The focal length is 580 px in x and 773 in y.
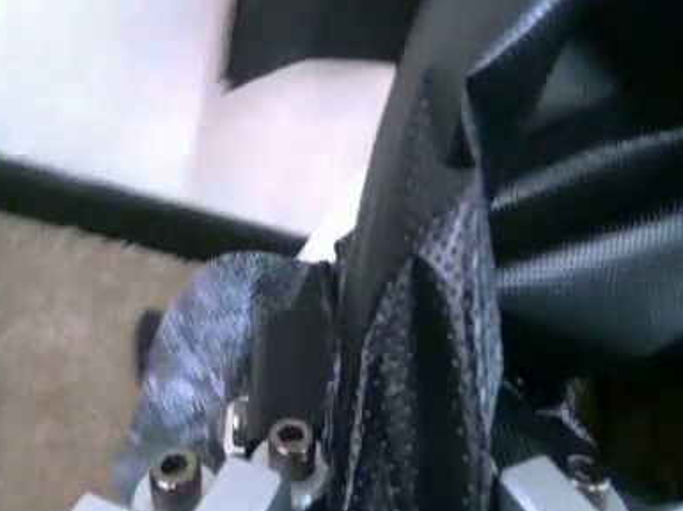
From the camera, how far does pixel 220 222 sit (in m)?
0.537

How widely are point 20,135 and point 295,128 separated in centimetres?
22.2

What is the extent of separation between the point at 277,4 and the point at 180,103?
121mm

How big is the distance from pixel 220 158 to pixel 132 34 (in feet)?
0.374

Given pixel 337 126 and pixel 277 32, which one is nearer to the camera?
pixel 277 32

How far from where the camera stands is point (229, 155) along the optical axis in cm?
48.2

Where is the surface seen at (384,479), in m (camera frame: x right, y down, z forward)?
(0.006, 0.025, 0.086)

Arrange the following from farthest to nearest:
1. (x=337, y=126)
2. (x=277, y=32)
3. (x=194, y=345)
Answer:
(x=337, y=126) > (x=277, y=32) > (x=194, y=345)

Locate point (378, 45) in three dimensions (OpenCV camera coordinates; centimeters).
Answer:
(2.5, -11.0, 41.5)

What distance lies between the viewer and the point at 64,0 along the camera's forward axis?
0.371m

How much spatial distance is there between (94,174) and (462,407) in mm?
469

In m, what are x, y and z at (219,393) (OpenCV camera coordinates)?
(-0.027, 0.023, 0.123)

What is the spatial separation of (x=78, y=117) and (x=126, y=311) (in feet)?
0.445

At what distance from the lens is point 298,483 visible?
0.299 feet

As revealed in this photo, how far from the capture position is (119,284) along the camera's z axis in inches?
20.10

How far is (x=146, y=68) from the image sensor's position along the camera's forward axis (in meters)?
0.414

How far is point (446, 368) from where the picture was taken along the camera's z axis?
0.083 m

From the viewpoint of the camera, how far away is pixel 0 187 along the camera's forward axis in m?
0.471

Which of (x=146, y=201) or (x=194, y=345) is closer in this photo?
(x=194, y=345)

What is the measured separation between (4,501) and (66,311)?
13.1 cm

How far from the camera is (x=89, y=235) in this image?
1.703 feet

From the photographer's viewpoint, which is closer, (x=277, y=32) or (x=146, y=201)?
(x=277, y=32)

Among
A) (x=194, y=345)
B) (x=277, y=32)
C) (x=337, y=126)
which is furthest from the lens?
(x=337, y=126)
